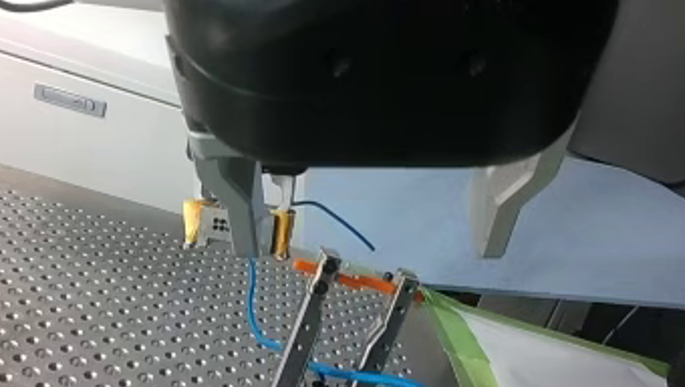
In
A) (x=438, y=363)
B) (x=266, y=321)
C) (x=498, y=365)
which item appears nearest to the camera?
(x=266, y=321)

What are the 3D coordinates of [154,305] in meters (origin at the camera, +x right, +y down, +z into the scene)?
(-0.140, 0.083, 0.448)

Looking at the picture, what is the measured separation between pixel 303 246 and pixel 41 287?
32.3cm

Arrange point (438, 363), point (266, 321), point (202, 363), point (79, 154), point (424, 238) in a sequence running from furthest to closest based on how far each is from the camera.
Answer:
point (79, 154), point (424, 238), point (438, 363), point (266, 321), point (202, 363)

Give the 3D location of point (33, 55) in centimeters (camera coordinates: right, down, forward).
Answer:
(-50.5, -22.5, 99.6)

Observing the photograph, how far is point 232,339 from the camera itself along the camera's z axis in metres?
0.44

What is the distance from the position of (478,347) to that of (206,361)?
0.28 metres

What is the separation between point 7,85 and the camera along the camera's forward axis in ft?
3.28

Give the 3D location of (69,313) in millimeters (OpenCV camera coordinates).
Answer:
(-181, 79, 399)

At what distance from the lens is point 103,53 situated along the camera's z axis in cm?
100.6

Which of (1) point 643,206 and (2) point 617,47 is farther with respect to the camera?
(2) point 617,47

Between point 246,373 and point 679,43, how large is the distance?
3.303 ft

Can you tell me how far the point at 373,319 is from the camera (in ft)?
1.81

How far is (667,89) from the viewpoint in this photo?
1.10 metres

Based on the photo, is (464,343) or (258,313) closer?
(258,313)

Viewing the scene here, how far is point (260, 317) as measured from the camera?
1.589 ft

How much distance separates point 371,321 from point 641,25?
2.883ft

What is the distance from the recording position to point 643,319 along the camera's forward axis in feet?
3.51

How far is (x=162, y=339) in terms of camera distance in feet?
1.33

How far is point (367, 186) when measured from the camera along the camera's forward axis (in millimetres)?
866

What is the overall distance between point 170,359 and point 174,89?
72.0 centimetres

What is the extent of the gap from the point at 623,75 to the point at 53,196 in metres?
1.02

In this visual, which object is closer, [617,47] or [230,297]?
[230,297]
